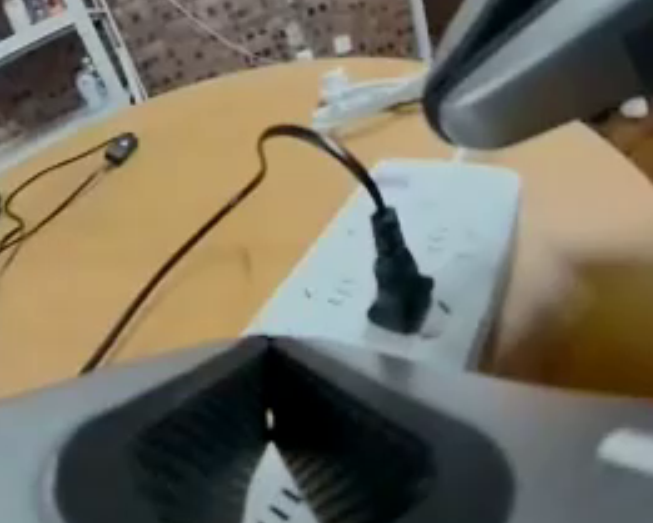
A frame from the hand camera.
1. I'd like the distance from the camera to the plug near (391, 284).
13.4 cm.
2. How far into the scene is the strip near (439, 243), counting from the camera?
17.1 cm.
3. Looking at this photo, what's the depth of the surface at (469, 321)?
14.0 cm.
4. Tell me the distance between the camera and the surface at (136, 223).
29.9 cm.
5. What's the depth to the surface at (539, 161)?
23.4 cm.
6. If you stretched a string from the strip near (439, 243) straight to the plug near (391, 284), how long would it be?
4.9 cm.
